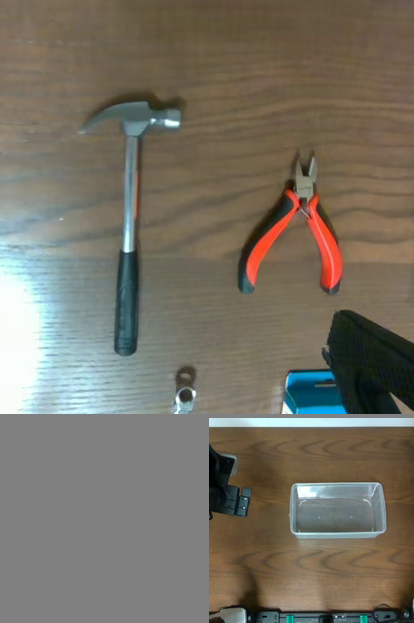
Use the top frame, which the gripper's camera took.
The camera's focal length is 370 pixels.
<question>What distance is there between the small wrench @ [183, 396] and the blue box @ [310, 395] in inches?</question>
<answer>4.1 in</answer>
<question>camera distance: the small wrench @ [183, 396] less than the hammer @ [129, 231]? (Y/N)</question>
<answer>N</answer>
<question>Let me check the distance from pixel [352, 173] to the hammer @ [129, 231]. In inches, please.</question>
<answer>6.8 in</answer>
<question>Tell me how far it is between pixel [272, 40] and pixel [93, 191]. In inches, please.</question>
<answer>6.4 in</answer>
<question>Seen from the camera, which is farther off, pixel [292, 17] or the blue box @ [310, 395]?</question>
<answer>The blue box @ [310, 395]</answer>
